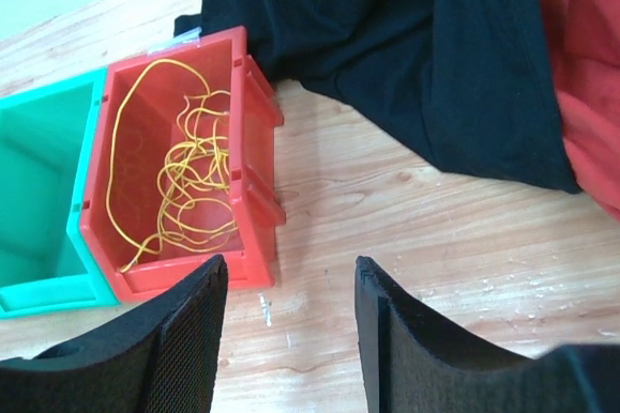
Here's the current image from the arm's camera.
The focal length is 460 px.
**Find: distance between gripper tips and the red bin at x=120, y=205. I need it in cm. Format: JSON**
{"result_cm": 22.8}

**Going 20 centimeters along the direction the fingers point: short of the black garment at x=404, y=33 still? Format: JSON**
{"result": true}

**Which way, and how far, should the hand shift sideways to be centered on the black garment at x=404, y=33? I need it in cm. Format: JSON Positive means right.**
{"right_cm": 7.7}

